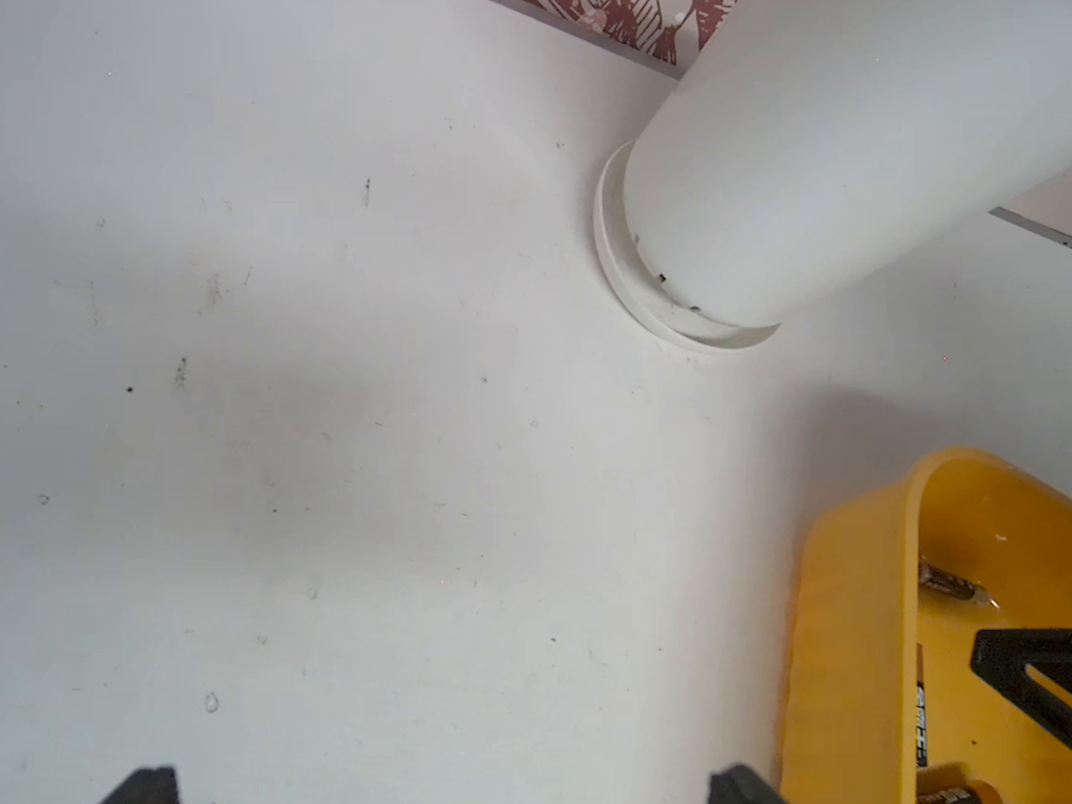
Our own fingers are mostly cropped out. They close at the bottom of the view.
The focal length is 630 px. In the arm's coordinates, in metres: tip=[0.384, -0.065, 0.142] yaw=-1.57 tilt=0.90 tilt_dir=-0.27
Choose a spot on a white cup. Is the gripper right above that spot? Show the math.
White cup: pixel (819, 158)
Going straight down, the gripper lands at: (319, 746)
Gap right in the image ~ 0.143 m
Gap up in the image ~ 0.177 m
Image right, in the arm's axes = (cos(yaw), sin(yaw)) = (cos(-1.57), sin(-1.57)) = (0.001, -1.000)
Image up, in the arm's axes = (-sin(yaw), cos(yaw)) = (1.000, 0.001)
Move = gap right * image right + gap up * image up = 0.143 * (0.001, -1.000) + 0.177 * (1.000, 0.001) = (0.177, -0.143) m
Goal = tip + move = (0.384, -0.065) + (0.177, -0.143) = (0.561, -0.208) m
Distance to move = sqrt(0.177**2 + (-0.143)**2) = 0.228 m
Lined up (within 0.02 m)? 0.228 >= 0.02, so no
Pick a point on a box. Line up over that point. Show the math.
Box: pixel (847, 663)
Going straight down, the gripper lands at: (319, 746)
Gap right in the image ~ 0.193 m
Gap up in the image ~ 0.026 m
Image right, in the arm's axes = (cos(yaw), sin(yaw)) = (cos(-1.57), sin(-1.57)) = (0.001, -1.000)
Image up, in the arm's axes = (-sin(yaw), cos(yaw)) = (1.000, 0.001)
Move = gap right * image right + gap up * image up = 0.193 * (0.001, -1.000) + 0.026 * (1.000, 0.001) = (0.026, -0.193) m
Goal = tip + move = (0.384, -0.065) + (0.026, -0.193) = (0.410, -0.258) m
Distance to move = sqrt(0.026**2 + (-0.193)**2) = 0.195 m
Lined up before moving (within 0.02 m)? 0.195 >= 0.02, so no
